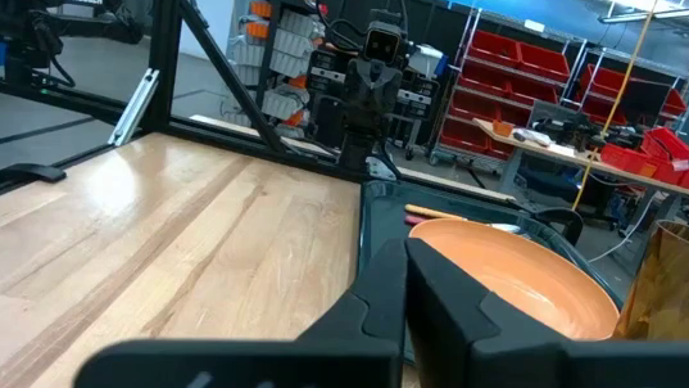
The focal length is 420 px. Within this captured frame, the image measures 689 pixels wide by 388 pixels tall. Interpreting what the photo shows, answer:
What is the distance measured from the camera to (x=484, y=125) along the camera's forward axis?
285.1 centimetres

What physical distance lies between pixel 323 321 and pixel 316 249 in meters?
0.446

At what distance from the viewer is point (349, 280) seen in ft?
1.505

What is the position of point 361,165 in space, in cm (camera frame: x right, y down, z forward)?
(3.2, -5.4, 77.0)

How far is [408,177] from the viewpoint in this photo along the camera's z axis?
821mm

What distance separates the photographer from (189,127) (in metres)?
0.771

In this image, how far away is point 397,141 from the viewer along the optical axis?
5078 millimetres

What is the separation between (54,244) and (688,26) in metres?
6.473

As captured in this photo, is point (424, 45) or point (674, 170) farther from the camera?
point (424, 45)

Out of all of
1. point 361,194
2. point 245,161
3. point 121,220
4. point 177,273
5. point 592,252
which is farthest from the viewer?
point 592,252

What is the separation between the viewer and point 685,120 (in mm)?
4689

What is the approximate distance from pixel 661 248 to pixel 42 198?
613mm

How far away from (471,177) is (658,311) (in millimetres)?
4482

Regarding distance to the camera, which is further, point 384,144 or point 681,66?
point 681,66

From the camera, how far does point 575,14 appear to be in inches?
192.65

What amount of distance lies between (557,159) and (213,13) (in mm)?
4644

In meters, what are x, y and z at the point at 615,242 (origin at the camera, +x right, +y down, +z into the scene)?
(2.502, 0.445, 3.732)

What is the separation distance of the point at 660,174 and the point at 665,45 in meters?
3.420

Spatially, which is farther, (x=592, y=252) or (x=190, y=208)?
(x=592, y=252)

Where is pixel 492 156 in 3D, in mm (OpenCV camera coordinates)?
(1732, -444, 4800)

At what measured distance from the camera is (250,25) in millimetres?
2670

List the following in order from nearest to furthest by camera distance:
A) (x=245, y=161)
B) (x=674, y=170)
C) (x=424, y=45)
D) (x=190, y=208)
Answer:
(x=190, y=208), (x=245, y=161), (x=674, y=170), (x=424, y=45)

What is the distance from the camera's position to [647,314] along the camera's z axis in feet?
1.175
